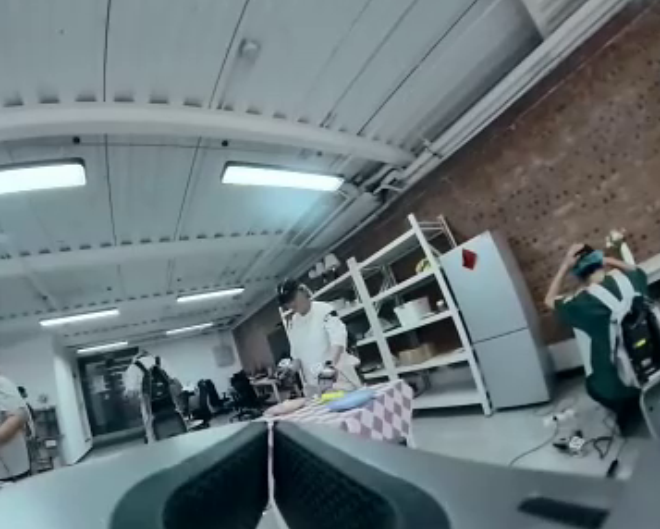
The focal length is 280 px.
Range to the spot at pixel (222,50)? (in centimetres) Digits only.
146.8
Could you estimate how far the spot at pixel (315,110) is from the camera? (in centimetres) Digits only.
231.5
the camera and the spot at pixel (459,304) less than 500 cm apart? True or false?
true
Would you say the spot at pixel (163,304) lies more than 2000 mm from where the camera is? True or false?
true
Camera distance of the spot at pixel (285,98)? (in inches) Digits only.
81.3
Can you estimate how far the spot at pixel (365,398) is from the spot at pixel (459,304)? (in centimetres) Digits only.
188.3
